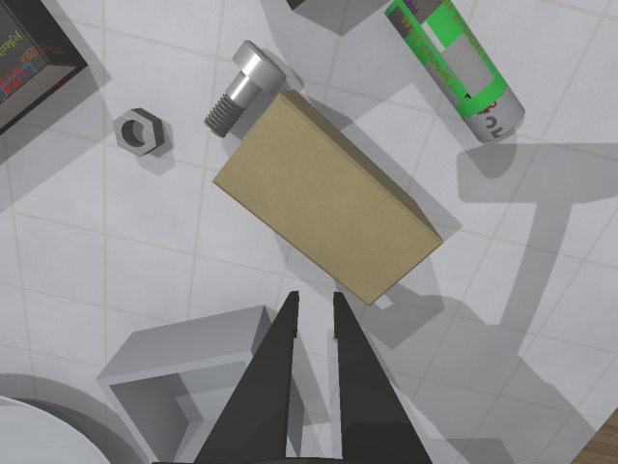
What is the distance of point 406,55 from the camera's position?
155 millimetres

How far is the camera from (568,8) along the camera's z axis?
145 millimetres

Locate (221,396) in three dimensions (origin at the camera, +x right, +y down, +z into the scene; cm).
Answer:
(-6.1, 11.5, 24.2)

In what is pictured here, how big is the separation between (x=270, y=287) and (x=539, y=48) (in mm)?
177

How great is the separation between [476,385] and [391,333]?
0.071m

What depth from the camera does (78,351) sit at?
23.7 cm

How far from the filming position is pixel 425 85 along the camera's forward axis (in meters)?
0.160

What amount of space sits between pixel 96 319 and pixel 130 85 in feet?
0.490

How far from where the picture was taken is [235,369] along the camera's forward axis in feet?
0.760

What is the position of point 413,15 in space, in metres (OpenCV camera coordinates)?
(0.040, -0.082, 0.133)

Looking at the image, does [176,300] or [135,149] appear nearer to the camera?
[135,149]

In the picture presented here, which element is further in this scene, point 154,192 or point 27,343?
point 27,343

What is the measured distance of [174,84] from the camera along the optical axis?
0.544 feet

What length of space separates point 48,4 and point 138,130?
6.3 cm

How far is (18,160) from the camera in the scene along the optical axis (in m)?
0.186

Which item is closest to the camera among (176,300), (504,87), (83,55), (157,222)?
(504,87)

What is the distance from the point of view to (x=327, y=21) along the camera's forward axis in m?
0.152
